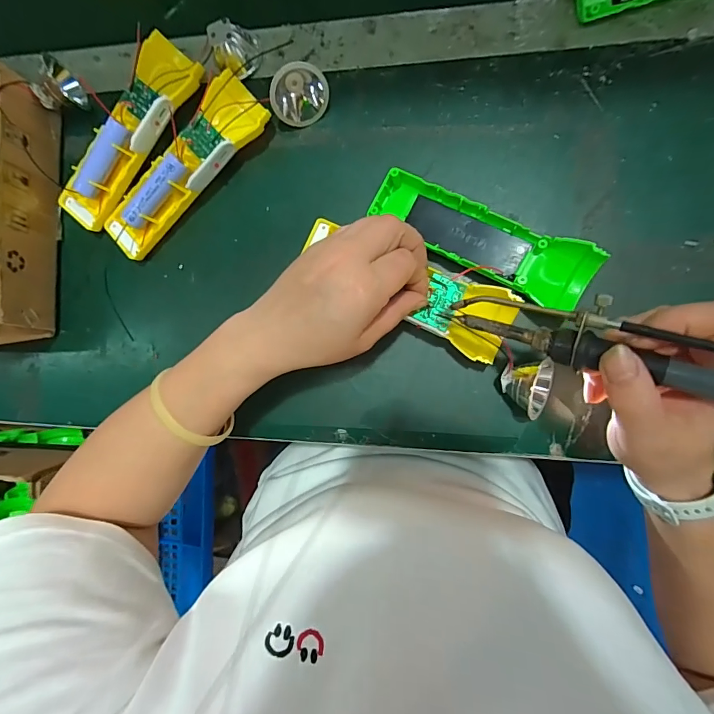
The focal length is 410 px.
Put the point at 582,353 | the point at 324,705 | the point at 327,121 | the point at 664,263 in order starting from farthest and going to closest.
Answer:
the point at 327,121
the point at 664,263
the point at 582,353
the point at 324,705

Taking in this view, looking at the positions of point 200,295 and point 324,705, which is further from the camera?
point 200,295

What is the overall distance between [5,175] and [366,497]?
1.178 feet

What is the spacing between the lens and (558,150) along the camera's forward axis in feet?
0.997

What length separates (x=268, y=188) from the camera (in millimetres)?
340

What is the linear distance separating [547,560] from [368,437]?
14.9 cm

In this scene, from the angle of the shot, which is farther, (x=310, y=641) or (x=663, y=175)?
(x=663, y=175)

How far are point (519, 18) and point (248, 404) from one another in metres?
0.358

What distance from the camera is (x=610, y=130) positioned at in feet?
0.976

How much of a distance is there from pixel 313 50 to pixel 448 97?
118 mm

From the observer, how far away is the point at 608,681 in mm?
184

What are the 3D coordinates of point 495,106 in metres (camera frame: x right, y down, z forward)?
(0.105, -0.188, 0.311)

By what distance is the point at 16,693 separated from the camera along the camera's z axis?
165 mm

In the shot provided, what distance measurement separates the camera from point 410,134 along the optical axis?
0.322 meters

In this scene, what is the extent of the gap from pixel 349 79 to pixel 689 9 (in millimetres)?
242

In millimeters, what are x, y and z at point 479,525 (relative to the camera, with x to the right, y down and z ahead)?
(74, 102, 249)

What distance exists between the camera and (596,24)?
299 mm

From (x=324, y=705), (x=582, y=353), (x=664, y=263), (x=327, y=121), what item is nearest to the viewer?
(x=324, y=705)

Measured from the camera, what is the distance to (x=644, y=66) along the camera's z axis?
0.959ft

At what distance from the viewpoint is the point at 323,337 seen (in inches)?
9.72

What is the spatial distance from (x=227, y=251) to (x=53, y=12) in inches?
25.42

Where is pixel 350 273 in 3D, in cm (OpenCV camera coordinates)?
(-0.4, -4.8, 23.6)

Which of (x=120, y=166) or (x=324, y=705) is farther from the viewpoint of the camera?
(x=120, y=166)
